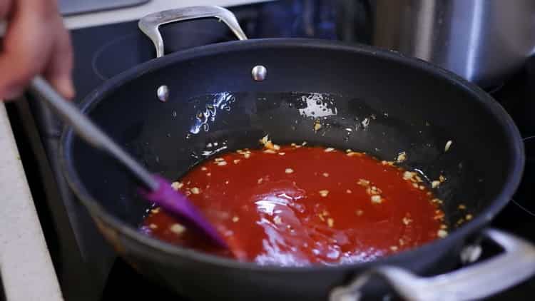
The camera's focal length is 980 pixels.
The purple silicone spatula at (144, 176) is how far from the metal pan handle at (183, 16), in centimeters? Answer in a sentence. distance from the metal pan handle at (183, 16) to the purple silicone spatula at (144, 176) is roughly 22.3 centimeters
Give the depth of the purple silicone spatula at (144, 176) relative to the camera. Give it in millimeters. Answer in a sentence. The purple silicone spatula at (144, 176) has a depth from the camera of 634 millimeters.
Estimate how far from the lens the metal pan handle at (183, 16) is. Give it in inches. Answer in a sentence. The camera sees the metal pan handle at (183, 16) at a depth of 32.1 inches.
